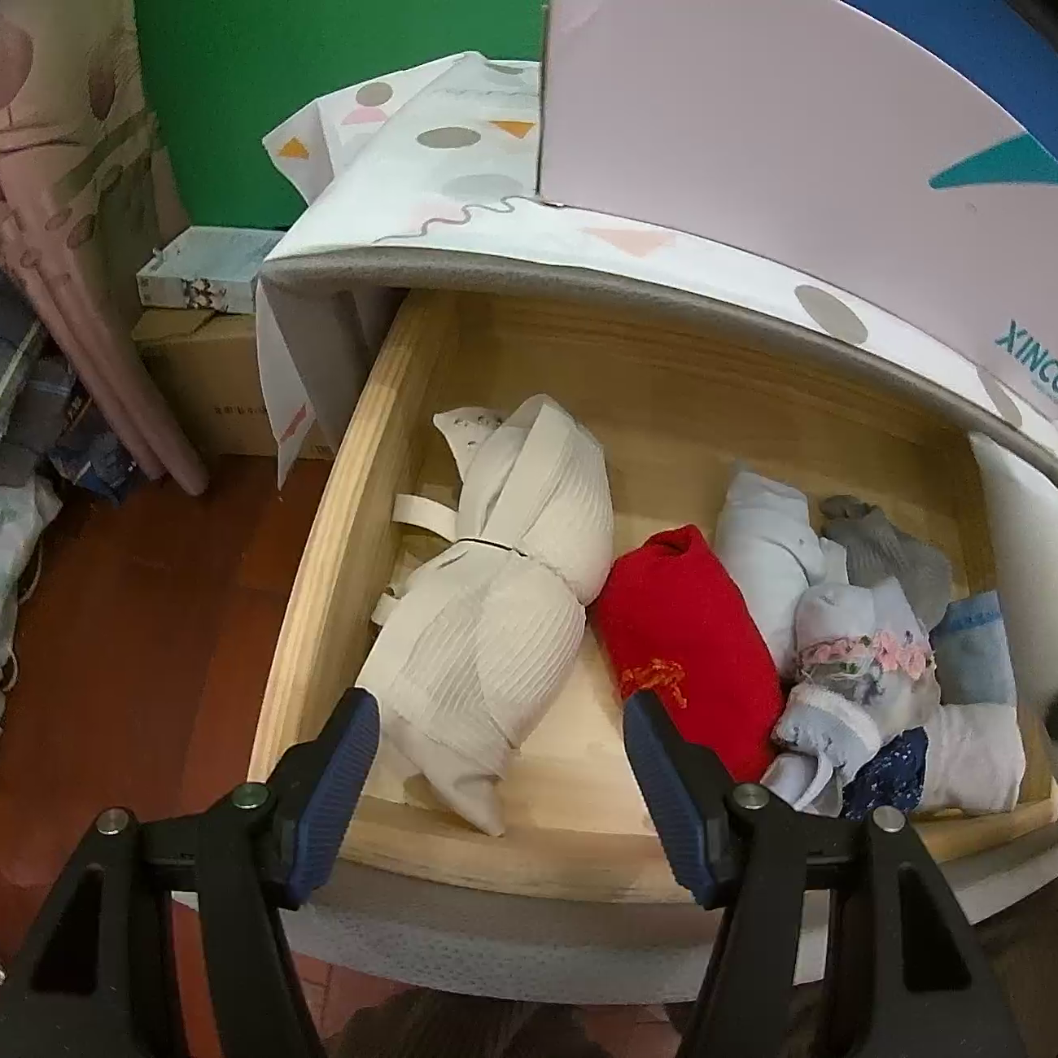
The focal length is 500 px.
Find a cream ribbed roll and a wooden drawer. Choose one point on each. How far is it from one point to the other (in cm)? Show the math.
Cream ribbed roll: at (507, 587), depth ≈ 17.9 cm
Wooden drawer: at (312, 570), depth ≈ 16.7 cm
Gap in the image plane ≈ 6.8 cm
Depth gap = 17.9 − 16.7 = 1.2 cm
Distance = √(gap in the image plane² + depth gap²) = √(6.8² + 1.2²) = 6.9 cm
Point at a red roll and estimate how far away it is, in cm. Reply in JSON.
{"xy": [685, 642], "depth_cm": 18.2}
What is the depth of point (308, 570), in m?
0.167
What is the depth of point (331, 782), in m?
0.082
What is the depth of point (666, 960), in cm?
8.6
